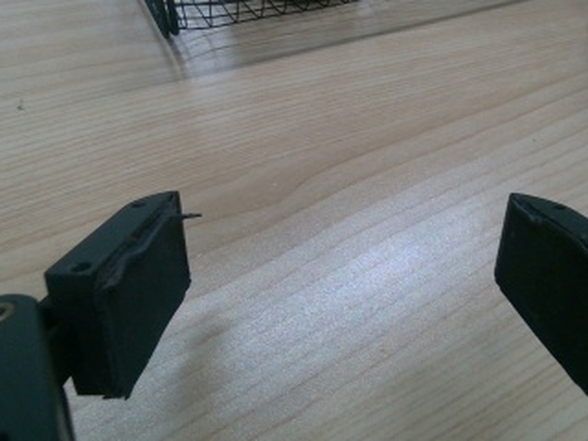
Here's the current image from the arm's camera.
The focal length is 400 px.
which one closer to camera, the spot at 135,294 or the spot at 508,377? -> The spot at 135,294 is closer.
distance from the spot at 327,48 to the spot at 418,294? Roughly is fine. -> Somewhere around 0.13 meters.
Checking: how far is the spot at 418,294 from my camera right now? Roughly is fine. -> Roughly 0.13 meters.
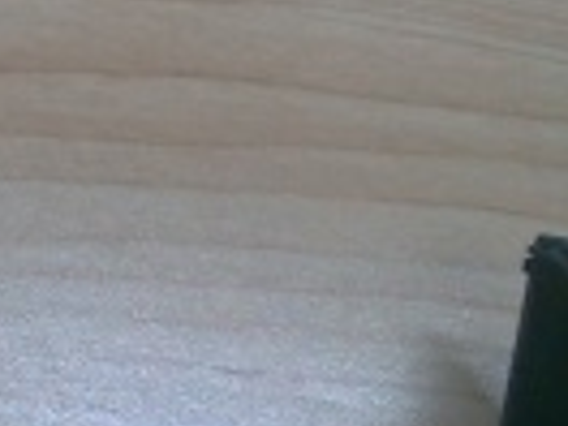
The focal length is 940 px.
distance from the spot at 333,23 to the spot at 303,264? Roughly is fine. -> Somewhere around 0.04 meters.
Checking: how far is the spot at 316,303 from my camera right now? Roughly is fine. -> Roughly 0.12 meters.
